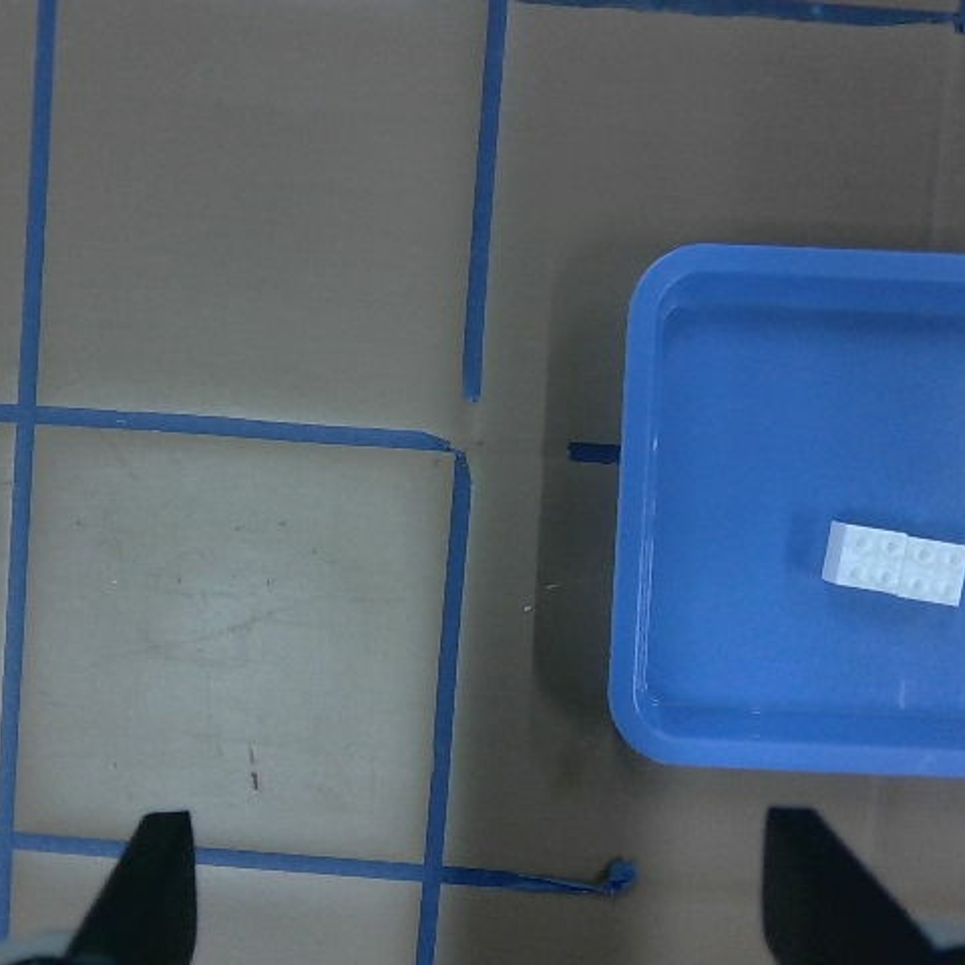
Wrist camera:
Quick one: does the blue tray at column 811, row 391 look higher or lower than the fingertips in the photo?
higher
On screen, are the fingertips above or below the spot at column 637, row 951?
above
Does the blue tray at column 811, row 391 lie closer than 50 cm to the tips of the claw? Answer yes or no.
yes
